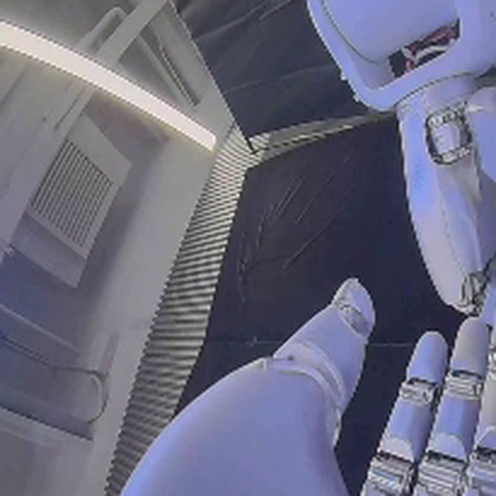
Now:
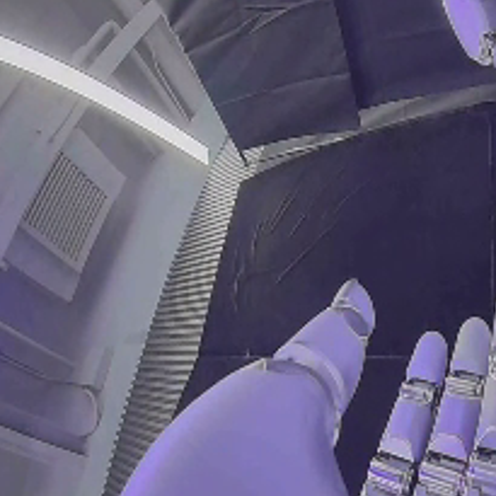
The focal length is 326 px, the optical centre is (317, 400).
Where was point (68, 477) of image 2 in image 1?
[74, 462]
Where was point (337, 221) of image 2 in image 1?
[344, 209]
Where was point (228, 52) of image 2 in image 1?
[235, 39]
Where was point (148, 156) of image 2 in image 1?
[154, 142]
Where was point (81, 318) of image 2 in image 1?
[86, 303]
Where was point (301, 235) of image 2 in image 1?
[307, 223]
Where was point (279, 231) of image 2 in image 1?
[286, 218]
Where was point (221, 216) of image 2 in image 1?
[228, 202]
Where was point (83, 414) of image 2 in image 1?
[89, 399]
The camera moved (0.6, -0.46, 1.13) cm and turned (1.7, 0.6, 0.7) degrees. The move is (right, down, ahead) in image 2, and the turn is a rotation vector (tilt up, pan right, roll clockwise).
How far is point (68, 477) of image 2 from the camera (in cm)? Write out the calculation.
In image 1: (74, 462)
Lens distortion: too large to triangulate
Estimated depth ≈ 152.4 cm
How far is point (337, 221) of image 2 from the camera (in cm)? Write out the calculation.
In image 1: (344, 209)
Lens distortion: too large to triangulate
Estimated depth ≈ 100.3 cm
